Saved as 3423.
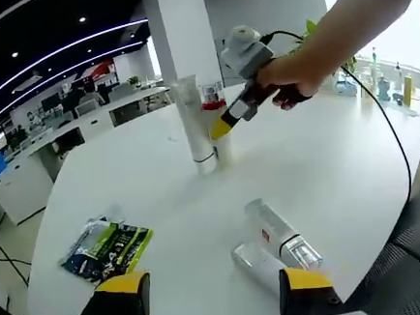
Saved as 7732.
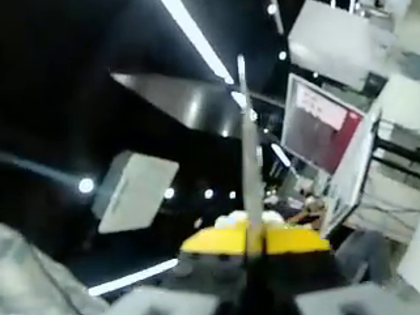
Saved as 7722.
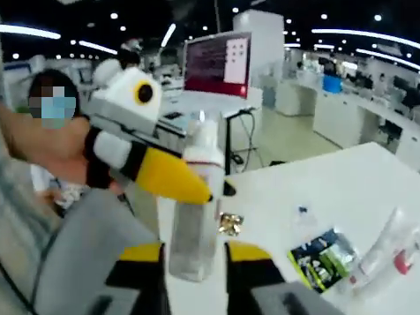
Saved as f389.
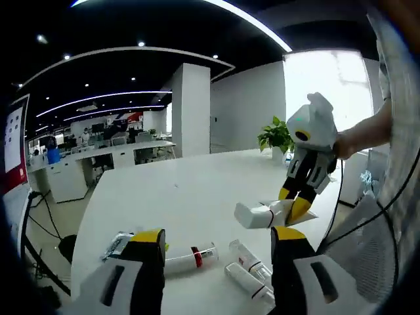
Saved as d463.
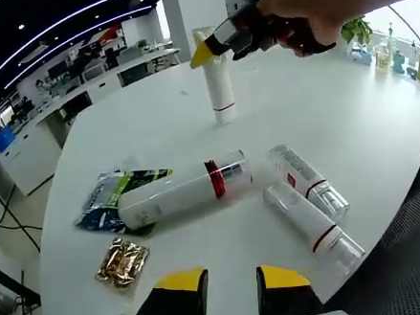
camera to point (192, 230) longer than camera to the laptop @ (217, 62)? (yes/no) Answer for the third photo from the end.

No.

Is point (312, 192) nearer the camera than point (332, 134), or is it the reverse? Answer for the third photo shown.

Point (312, 192).

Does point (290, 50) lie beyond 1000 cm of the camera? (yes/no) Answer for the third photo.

No.

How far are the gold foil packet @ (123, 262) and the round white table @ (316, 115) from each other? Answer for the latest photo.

Around 39.6 cm, point to point.

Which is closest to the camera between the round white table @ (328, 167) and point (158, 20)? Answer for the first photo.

Closer: the round white table @ (328, 167)

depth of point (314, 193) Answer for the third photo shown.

Somewhere near 45.6 cm.

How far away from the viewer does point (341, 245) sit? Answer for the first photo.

Looks like 19.0 cm.

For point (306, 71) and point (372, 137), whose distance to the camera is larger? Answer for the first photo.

Point (372, 137), by depth.

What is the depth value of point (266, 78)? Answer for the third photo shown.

Approximately 392.6 cm.

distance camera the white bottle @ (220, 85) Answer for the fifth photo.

33.3 cm, roughly.

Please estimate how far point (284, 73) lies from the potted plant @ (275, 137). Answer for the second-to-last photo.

roughly 207.1 cm

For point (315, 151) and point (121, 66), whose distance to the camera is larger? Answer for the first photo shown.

Point (121, 66) is more distant.

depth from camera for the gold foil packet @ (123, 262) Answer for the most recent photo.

It's 19.7 cm away.

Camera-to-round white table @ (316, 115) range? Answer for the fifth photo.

About 34.5 cm.

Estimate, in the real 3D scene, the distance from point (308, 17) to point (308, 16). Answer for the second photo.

Straight line: 3.5 cm.

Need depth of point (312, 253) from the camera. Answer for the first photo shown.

Roughly 17.2 cm from the viewpoint.

